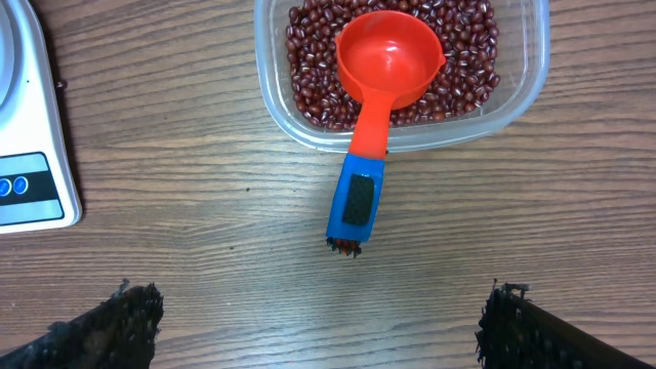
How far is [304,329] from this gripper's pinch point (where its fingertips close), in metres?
0.21

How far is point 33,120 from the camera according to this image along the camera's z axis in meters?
0.25

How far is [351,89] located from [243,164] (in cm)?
11.2

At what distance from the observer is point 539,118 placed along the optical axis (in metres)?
0.25

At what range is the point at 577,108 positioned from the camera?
9.77 inches

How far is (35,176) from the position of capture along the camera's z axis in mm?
260

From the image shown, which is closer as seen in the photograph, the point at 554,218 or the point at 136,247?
the point at 554,218

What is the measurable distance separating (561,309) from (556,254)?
45mm

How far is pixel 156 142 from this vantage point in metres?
0.27

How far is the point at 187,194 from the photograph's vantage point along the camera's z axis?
274 millimetres

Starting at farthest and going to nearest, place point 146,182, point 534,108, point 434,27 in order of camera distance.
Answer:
point 146,182 → point 534,108 → point 434,27

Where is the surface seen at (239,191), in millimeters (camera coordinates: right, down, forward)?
(-70, 7, 271)

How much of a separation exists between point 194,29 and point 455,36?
19.5 centimetres

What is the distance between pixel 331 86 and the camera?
0.22 meters

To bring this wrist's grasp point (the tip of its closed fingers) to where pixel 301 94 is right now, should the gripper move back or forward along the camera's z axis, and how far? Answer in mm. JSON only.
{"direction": "forward", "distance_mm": 128}

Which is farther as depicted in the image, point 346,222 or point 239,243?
point 239,243

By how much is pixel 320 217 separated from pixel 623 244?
0.24 meters

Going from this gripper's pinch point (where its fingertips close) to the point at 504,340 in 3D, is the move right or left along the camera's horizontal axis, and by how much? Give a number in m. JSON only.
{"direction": "right", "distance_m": 0.047}

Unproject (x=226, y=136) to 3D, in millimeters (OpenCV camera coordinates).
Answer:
(-80, -37, 267)

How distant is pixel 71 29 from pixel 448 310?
0.38m

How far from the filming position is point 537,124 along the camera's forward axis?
251mm

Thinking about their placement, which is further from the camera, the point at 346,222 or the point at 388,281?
the point at 388,281

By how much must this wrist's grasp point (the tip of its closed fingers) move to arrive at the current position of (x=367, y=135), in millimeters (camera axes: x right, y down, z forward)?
(23, -61, 88)

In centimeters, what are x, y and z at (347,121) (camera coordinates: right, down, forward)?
(1.5, -4.2, 22.7)

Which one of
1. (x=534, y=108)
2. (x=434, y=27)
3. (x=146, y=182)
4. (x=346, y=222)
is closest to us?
(x=346, y=222)

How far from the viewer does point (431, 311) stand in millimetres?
271

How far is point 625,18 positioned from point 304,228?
283 mm
